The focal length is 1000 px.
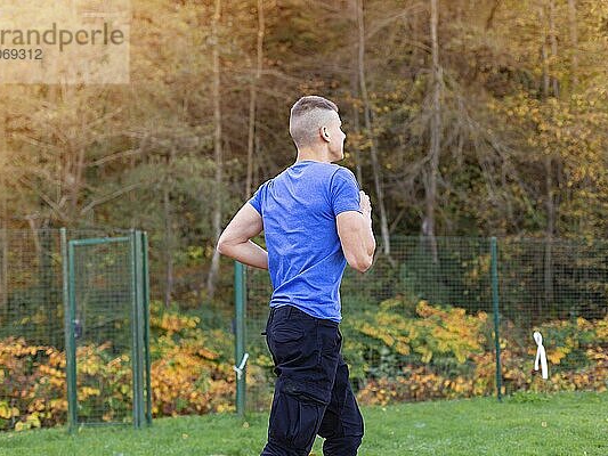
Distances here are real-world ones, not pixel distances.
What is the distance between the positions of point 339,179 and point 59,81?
9.12 metres

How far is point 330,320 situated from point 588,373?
7.21 m

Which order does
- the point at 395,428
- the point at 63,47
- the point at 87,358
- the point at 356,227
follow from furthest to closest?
the point at 63,47 → the point at 87,358 → the point at 395,428 → the point at 356,227

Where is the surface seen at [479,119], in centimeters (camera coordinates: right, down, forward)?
(237, -147, 1353)

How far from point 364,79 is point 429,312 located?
4.51 m

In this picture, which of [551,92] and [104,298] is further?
[551,92]

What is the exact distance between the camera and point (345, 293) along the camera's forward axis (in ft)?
33.8

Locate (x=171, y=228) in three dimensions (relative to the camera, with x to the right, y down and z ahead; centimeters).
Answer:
(-176, 1, 1331)

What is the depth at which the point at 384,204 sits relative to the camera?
14.7 m

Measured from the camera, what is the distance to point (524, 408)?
8.40 m

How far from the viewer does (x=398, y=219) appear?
14.7m

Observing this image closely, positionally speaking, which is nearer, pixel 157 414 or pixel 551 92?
pixel 157 414

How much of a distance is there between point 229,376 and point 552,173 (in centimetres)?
569

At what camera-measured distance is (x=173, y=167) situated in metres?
12.9

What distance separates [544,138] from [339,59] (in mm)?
3292

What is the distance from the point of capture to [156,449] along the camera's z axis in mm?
6789

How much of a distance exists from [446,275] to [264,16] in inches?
218

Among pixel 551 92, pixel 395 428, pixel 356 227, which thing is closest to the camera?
pixel 356 227

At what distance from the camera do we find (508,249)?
36.7ft

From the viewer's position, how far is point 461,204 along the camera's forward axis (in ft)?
46.9

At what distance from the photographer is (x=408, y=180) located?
14.1m

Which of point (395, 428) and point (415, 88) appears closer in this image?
point (395, 428)

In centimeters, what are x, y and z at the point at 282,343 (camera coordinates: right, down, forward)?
(-7, 37, 322)
